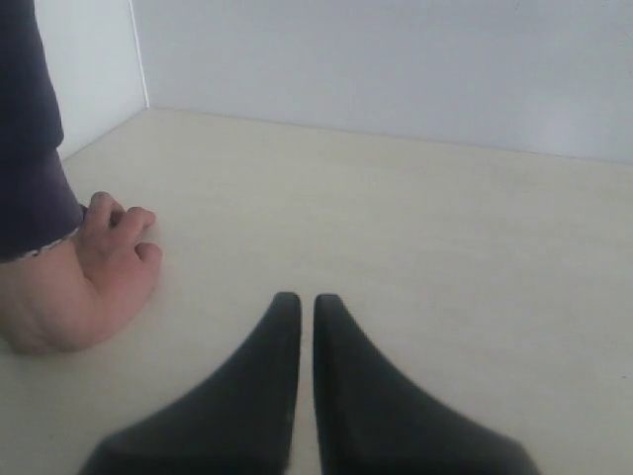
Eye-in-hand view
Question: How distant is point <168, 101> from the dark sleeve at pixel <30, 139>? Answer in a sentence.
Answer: My estimate is 48.5 centimetres.

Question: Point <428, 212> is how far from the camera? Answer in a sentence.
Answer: It's 51.8 centimetres away.

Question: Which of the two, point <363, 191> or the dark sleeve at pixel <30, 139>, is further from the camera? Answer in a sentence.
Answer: Point <363, 191>, it's more distant.

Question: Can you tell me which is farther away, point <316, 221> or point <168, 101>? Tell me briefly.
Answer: Point <168, 101>.

